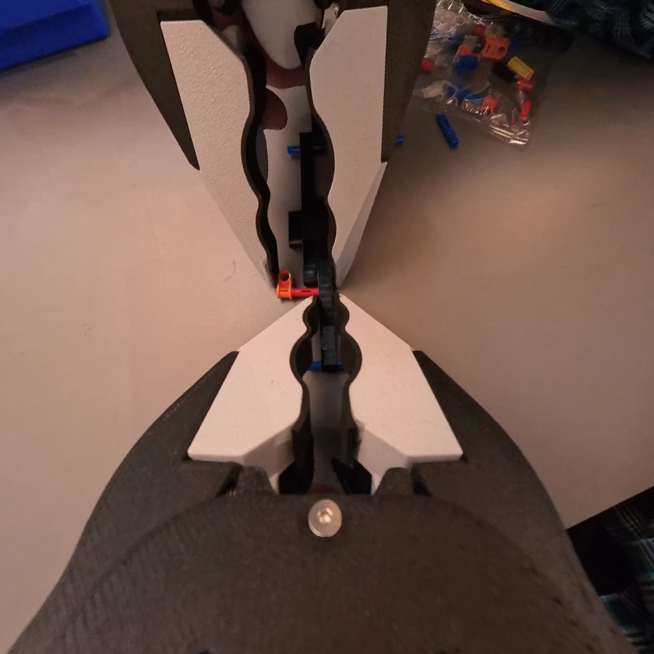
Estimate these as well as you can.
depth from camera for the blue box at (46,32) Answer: The depth is 0.193 meters.
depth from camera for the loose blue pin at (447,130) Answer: The depth is 0.169 meters.
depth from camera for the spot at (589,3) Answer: The depth is 0.160 meters.
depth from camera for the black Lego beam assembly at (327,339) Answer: The depth is 0.142 meters.
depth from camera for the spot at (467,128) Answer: The depth is 0.173 meters.
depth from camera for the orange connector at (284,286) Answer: The depth is 0.151 meters.
